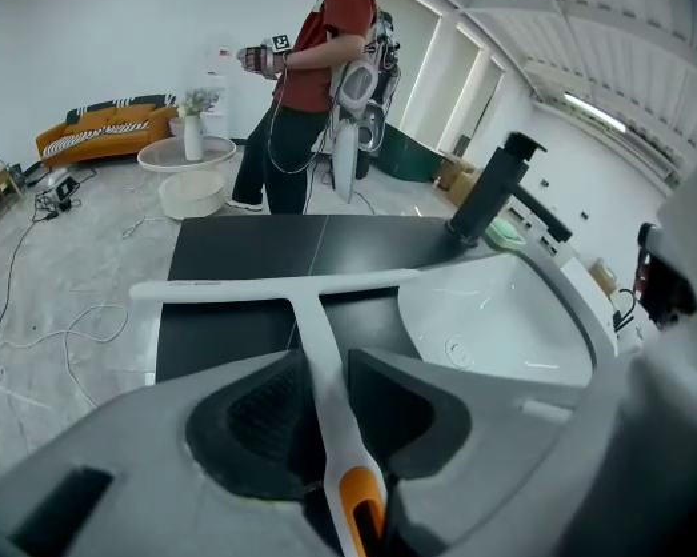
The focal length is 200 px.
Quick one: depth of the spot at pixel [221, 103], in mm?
~1353 mm
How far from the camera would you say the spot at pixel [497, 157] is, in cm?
~22.0 cm
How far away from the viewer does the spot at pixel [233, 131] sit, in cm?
~185.9 cm
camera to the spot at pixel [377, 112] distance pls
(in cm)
~138.8 cm
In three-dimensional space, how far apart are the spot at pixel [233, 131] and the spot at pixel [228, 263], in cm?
~281.1 cm
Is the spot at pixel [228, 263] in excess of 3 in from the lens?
Yes
